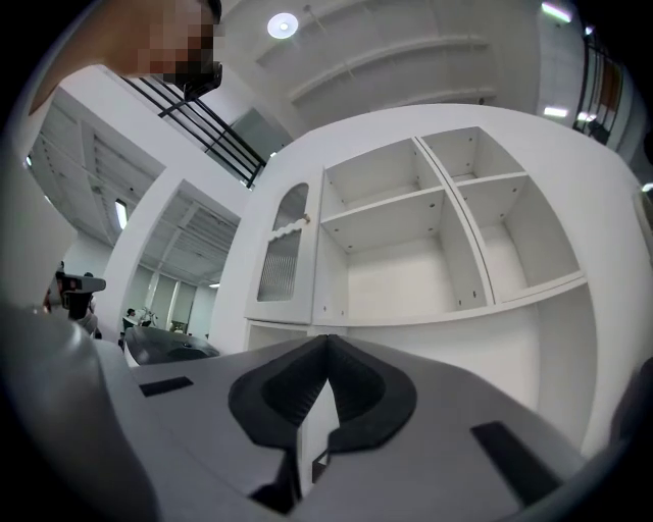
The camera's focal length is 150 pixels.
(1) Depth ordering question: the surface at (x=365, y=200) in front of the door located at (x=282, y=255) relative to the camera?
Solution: no
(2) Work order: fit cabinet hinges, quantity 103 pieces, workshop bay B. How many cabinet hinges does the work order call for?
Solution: 103 pieces
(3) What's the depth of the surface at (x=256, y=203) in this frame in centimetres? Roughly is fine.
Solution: 160 cm
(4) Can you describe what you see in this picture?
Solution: A dark gripper points toward a white cabinet with empty open compartments and a small glass-paned door, in a bright room with white walls, a black railing and part of a person's blurred face at the upper left.
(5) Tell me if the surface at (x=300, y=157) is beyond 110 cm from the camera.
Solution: yes
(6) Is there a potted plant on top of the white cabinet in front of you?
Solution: No, there isn't.
